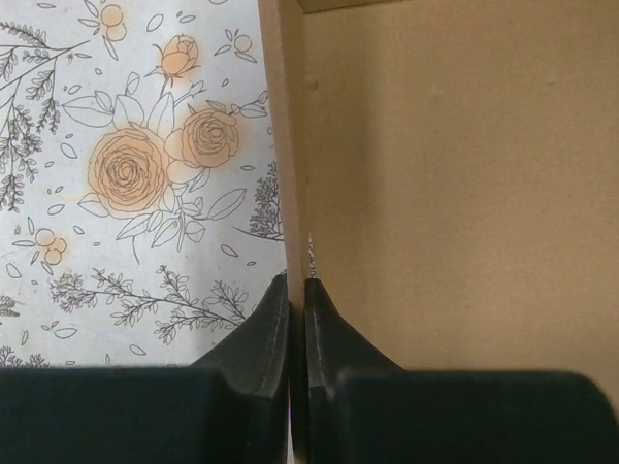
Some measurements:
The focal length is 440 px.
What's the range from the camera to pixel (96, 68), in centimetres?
Depth: 20.2 cm.
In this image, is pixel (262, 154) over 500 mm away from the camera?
no
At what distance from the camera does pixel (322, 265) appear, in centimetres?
18.0 cm.
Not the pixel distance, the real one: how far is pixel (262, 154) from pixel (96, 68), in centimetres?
approx 8.8 cm
